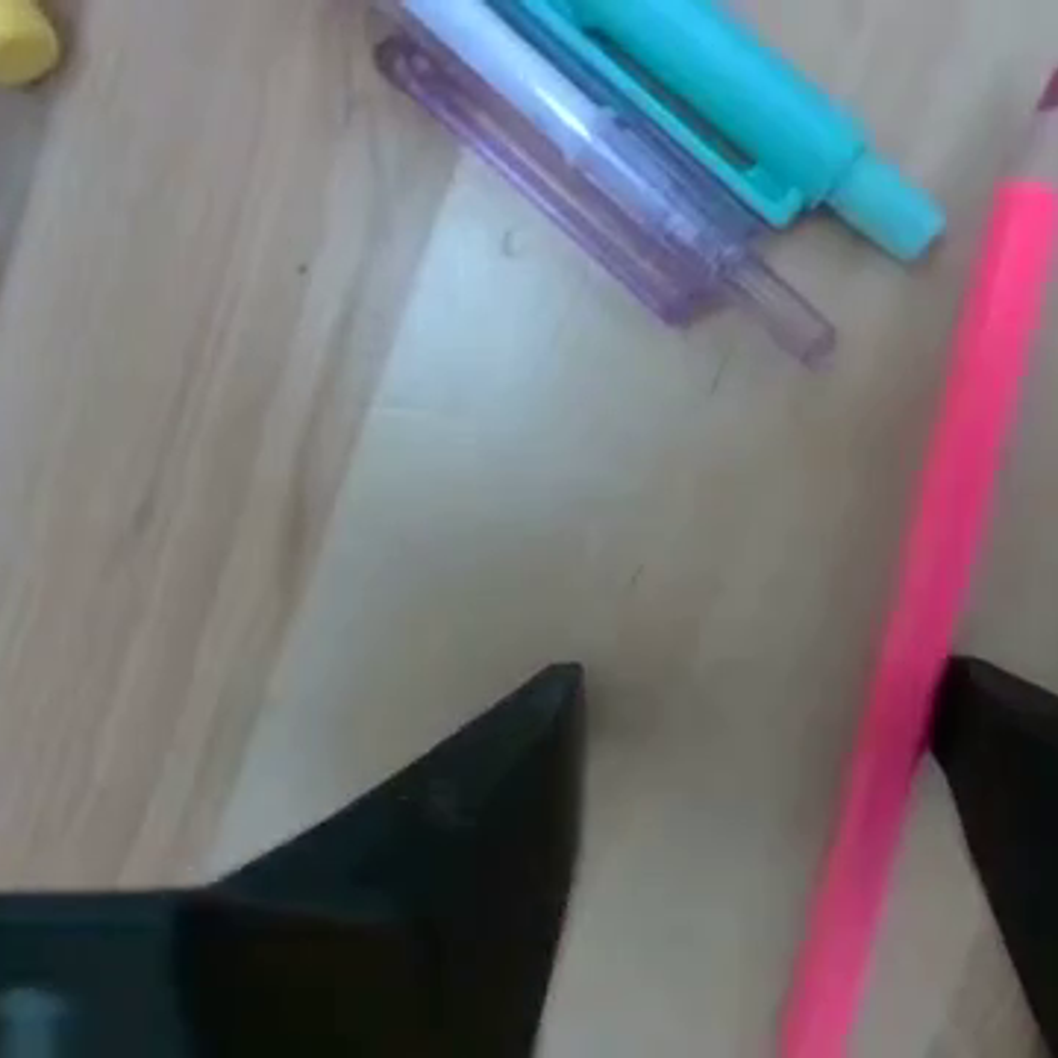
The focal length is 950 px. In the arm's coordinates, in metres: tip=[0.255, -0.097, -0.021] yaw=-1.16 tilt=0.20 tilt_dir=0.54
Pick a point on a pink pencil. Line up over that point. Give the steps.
Pink pencil: at (944, 530)
Spot straight below the gripper: (761, 703)
Error right in the picture ≈ 0.017 m
Error up in the picture ≈ 0.021 m
Picture right, in the arm's axes = (cos(yaw), sin(yaw)) = (cos(-1.16), sin(-1.16)) = (0.399, -0.917)
Picture up, in the arm's axes = (-sin(yaw), cos(yaw)) = (0.917, 0.399)
Move = error right × picture right + error up × picture up = 0.017 × (0.399, -0.917) + 0.021 × (0.917, 0.399) = (0.026, -0.007) m
Target = tip + move = (0.255, -0.097) + (0.026, -0.007) = (0.281, -0.104) m
Distance to move = √(0.026² + (-0.007)²) = 0.027 m
Lined up before the move (within 0.02 m)? 0.027 ≥ 0.02, so no
